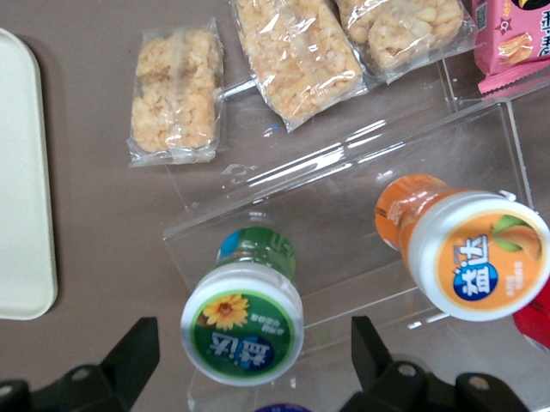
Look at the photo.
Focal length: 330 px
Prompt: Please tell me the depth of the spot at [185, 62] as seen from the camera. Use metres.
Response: The depth is 0.248 metres.

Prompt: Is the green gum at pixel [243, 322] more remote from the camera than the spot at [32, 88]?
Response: no

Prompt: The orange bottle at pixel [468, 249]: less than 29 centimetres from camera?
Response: yes

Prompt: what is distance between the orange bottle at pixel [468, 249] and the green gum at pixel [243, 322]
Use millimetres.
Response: approx 98 millimetres

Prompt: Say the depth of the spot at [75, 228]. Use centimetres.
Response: Close to 31.5 centimetres.

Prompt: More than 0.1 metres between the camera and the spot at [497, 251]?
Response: yes

